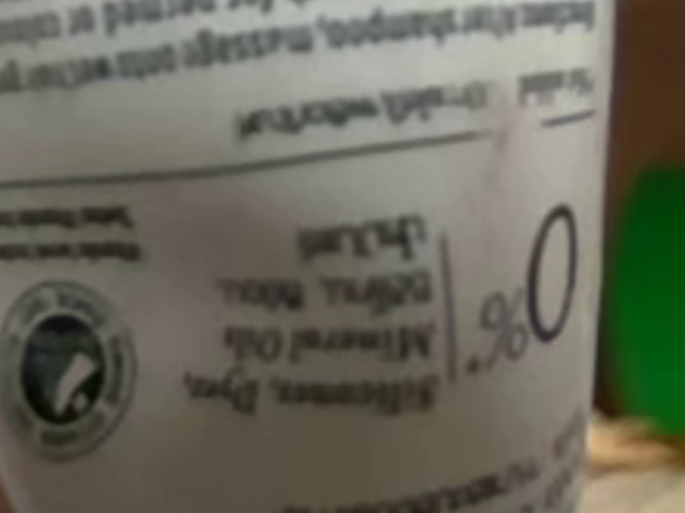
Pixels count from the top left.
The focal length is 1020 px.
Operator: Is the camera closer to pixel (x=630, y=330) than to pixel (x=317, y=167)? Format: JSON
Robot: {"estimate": false}
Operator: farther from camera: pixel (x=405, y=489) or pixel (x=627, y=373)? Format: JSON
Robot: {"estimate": "pixel (x=627, y=373)"}
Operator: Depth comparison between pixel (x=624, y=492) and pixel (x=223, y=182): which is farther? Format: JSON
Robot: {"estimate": "pixel (x=624, y=492)"}
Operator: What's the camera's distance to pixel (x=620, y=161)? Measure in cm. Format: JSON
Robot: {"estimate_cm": 29}
